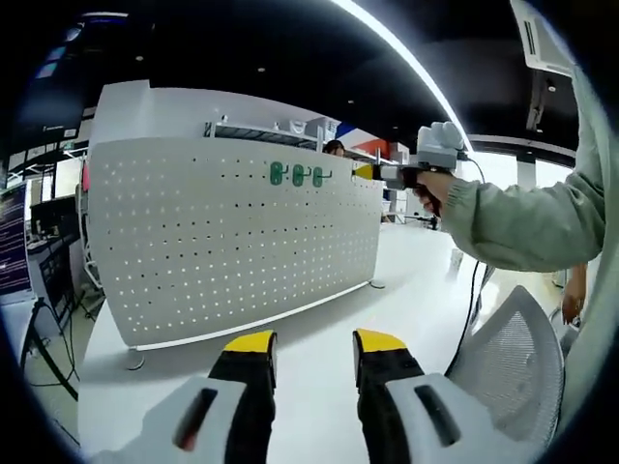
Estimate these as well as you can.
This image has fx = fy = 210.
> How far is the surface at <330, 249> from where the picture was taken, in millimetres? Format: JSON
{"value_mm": 503}
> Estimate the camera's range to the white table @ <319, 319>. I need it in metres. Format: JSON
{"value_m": 0.446}
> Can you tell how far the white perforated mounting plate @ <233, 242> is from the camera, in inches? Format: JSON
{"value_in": 13.6}
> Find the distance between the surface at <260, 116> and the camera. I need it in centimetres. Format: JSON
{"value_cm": 267.6}
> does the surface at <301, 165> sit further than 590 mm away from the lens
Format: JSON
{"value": false}
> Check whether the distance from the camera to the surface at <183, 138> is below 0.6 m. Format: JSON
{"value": true}
